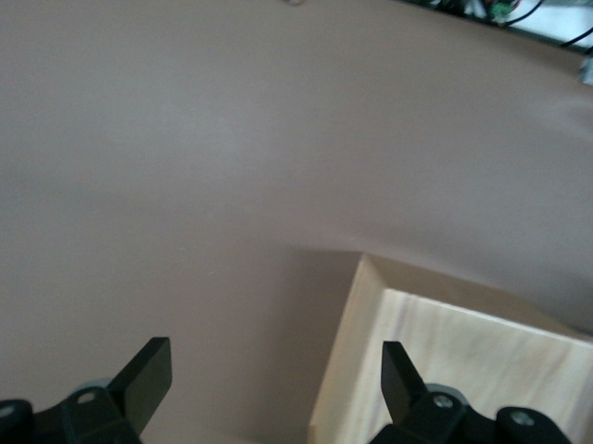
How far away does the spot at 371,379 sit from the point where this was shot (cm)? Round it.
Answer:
~43cm
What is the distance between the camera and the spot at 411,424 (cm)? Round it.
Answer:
~9cm
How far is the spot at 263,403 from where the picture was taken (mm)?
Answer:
~672mm
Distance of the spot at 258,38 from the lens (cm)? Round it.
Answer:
~60cm
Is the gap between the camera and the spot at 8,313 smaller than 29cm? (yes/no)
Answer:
no
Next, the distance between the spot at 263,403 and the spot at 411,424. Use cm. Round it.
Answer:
~65cm
